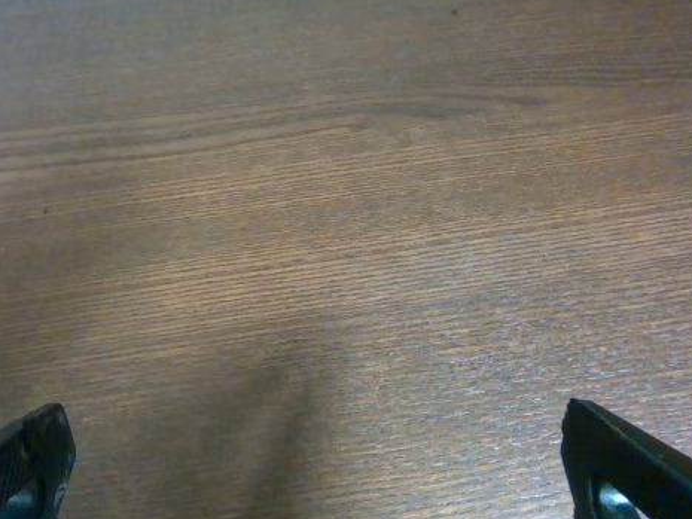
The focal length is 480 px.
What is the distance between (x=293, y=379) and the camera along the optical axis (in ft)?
0.607

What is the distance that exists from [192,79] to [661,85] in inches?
10.19

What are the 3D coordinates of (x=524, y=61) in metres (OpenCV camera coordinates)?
(0.101, -0.113, 0.283)

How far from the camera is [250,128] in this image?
0.247m

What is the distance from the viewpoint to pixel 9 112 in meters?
0.245

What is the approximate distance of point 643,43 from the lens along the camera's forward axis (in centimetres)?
29.5

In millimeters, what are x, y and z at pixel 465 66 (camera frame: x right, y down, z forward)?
(67, -110, 278)

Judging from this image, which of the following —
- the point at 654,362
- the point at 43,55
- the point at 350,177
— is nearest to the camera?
the point at 654,362

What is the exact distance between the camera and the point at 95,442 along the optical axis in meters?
0.169

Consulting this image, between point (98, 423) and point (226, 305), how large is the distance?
0.065m

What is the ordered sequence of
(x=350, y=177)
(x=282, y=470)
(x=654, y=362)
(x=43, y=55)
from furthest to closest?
(x=43, y=55) > (x=350, y=177) > (x=654, y=362) > (x=282, y=470)

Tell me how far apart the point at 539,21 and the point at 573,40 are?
0.024 m

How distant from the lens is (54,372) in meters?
0.180

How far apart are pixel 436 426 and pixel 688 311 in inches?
4.64

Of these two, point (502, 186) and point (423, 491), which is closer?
point (423, 491)

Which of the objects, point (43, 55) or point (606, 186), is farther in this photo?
point (43, 55)

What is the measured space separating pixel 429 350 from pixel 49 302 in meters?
0.159

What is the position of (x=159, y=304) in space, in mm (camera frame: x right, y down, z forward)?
(-78, 19, 197)

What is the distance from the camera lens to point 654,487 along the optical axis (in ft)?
0.236

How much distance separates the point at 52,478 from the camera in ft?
0.282

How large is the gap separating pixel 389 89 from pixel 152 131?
12.9cm

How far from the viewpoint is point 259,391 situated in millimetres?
182
